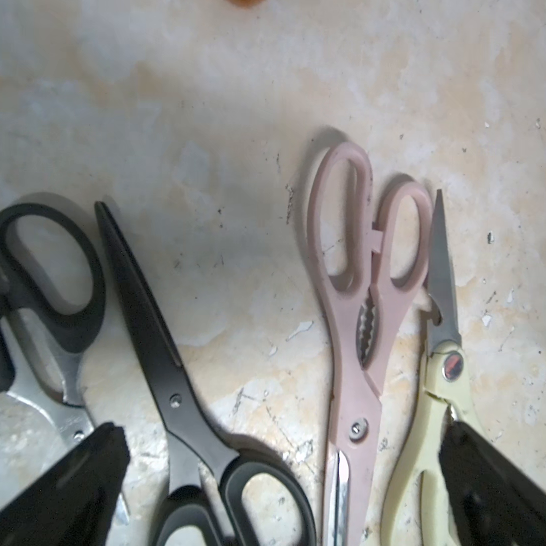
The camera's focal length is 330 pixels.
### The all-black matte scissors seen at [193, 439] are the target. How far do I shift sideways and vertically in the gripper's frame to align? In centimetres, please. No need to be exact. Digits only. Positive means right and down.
-4, 3

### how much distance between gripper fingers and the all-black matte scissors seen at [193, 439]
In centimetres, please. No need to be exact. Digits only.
6

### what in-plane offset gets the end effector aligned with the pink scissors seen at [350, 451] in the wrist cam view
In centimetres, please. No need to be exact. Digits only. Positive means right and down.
3, 6

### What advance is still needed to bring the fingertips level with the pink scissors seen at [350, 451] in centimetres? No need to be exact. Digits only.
4

